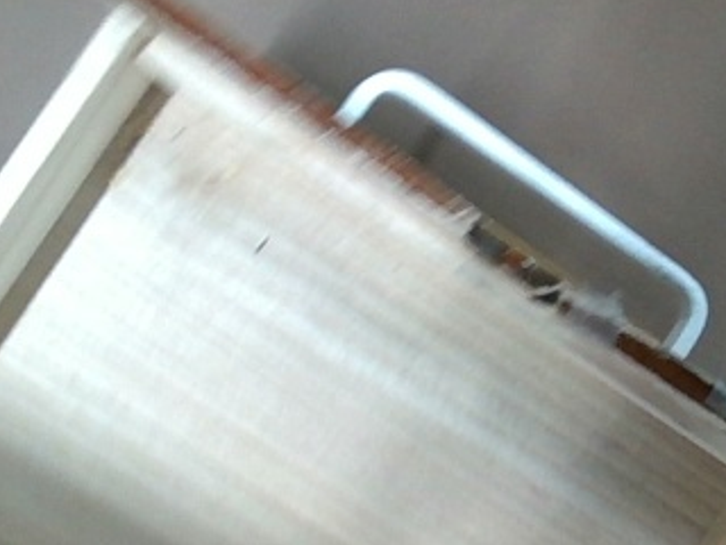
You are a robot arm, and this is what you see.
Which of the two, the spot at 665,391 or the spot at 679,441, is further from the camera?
The spot at 679,441
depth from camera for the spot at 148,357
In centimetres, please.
Approx. 36.9cm
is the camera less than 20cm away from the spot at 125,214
No
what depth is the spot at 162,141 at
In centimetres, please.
Approx. 36.4cm
